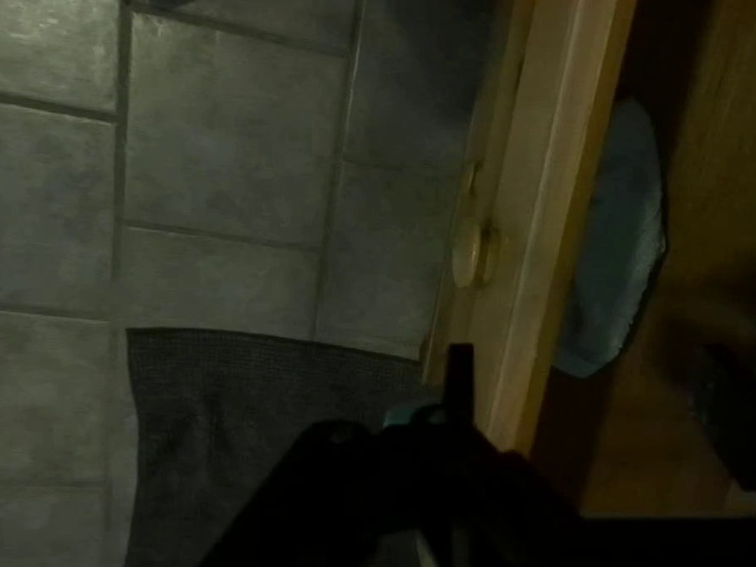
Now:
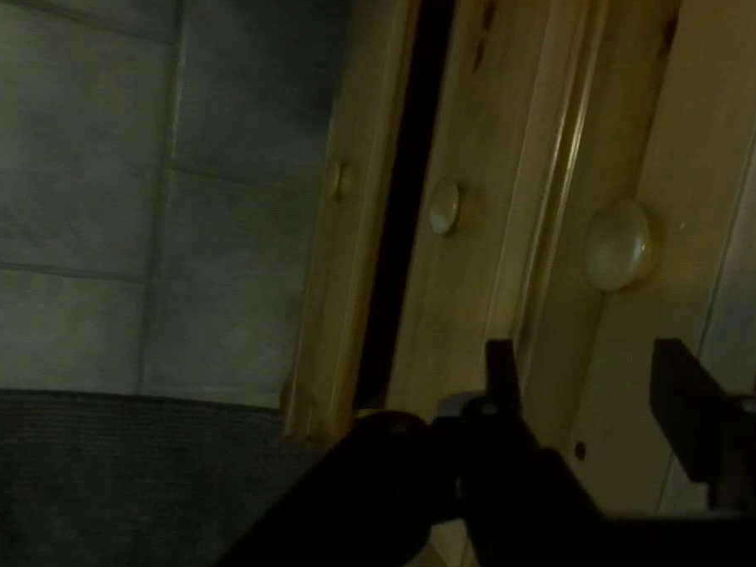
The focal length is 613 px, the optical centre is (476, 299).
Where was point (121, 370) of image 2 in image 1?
[301, 321]
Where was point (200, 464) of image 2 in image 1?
[356, 400]
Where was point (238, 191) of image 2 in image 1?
[394, 179]
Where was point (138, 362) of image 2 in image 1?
[313, 315]
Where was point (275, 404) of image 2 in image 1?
[415, 356]
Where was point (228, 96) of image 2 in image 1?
[389, 99]
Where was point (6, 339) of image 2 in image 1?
[222, 291]
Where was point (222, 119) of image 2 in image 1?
[384, 118]
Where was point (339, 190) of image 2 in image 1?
[473, 186]
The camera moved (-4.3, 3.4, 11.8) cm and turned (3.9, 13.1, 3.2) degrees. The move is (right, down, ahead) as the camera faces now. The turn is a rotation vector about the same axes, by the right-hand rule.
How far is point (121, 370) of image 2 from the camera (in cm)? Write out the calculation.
In image 1: (301, 321)
Lens distortion: small
Corrected for the turn = (301, 321) rotated by (-3.9, -13.1, -3.2) degrees = (137, 382)
Parallax in x = 137 - 121 = 16 px
Pixels from centre = 137 - 476 = -339 px
Depth = (focal length * move right - pixels from centre * move ahead) / parallax = (613 * (-4.3) - (-339) * 11.8) / 16 = (-2635.9 - (-4000.2)) / 16 = 1364.3 / 16 = 85.3 cm
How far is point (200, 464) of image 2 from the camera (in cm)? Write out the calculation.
In image 1: (356, 400)
Lens distortion: small
Corrected for the turn = (356, 400) rotated by (-3.9, -13.1, -3.2) degrees = (206, 464)
Parallax in x = 206 - 200 = 6 px, too small to triangulate
Estimated depth ≈ 92.2 cm
